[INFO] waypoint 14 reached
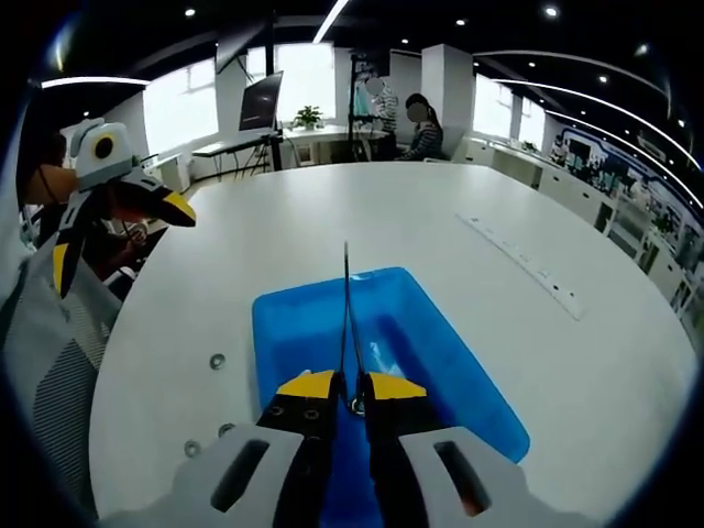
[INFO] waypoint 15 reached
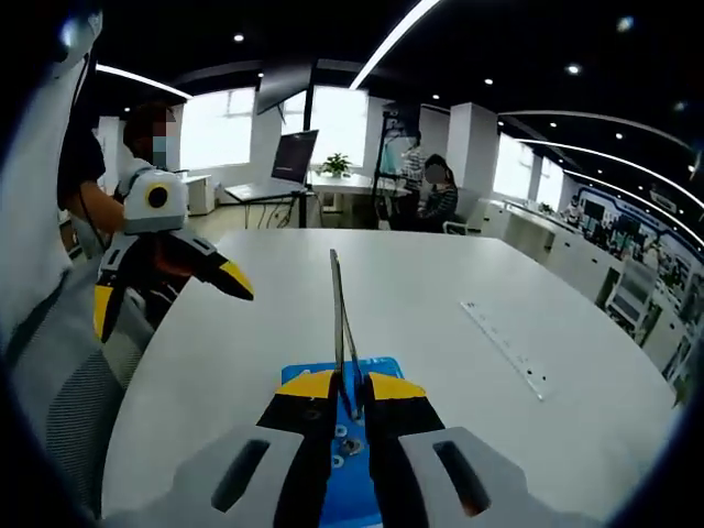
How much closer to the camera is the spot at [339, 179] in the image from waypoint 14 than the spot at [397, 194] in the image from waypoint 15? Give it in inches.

65.2 inches

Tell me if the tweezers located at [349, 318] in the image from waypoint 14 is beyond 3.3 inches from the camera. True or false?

True

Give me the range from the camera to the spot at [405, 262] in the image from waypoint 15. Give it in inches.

24.0 inches

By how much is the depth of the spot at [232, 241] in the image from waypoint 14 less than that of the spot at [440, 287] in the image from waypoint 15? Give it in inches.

6.9 inches

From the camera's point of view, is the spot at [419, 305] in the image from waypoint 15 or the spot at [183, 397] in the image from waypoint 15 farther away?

The spot at [419, 305] in the image from waypoint 15

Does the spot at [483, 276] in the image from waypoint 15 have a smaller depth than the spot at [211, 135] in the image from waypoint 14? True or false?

True

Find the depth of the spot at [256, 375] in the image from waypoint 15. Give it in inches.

9.9 inches

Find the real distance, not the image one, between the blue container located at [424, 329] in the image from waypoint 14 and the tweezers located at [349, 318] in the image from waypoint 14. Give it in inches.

2.5 inches

